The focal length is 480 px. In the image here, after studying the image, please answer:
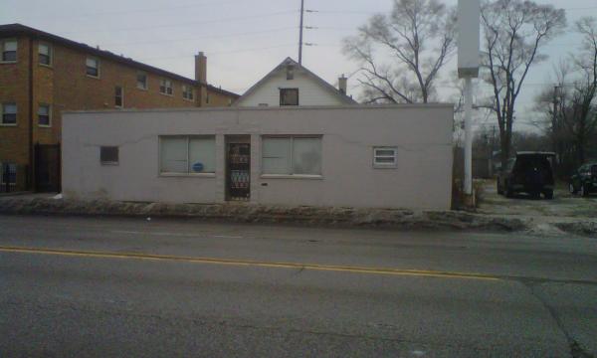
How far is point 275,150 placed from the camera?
19.1 meters

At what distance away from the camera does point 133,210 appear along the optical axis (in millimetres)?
17516

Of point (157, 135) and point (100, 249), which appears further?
point (157, 135)

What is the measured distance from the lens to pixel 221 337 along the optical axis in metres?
4.80

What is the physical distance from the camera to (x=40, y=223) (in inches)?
575

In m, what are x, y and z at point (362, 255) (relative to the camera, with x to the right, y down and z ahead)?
(1.26, 1.49, 9.48)

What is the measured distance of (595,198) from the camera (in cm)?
2423

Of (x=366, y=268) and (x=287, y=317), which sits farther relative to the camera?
(x=366, y=268)

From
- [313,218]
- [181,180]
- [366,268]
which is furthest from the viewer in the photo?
[181,180]

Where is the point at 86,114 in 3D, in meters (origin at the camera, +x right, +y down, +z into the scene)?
(-9.21, -2.78, 20.98)

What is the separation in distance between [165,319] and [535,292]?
4.89 metres

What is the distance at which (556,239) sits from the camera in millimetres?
12477

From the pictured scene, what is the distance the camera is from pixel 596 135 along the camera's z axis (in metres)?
42.2

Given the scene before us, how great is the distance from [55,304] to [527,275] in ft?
22.4

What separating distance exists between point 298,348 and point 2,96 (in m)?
26.5

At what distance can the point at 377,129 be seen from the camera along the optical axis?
18.0 meters

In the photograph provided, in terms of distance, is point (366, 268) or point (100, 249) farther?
point (100, 249)

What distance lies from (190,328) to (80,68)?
27007mm

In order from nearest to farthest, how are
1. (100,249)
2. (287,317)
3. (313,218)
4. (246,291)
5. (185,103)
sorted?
(287,317) → (246,291) → (100,249) → (313,218) → (185,103)

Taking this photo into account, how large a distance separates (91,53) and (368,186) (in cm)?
2016

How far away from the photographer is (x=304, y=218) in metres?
15.9

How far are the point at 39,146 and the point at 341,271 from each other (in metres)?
22.5

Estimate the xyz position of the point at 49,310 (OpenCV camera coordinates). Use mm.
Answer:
(-2916, 1542, 5660)
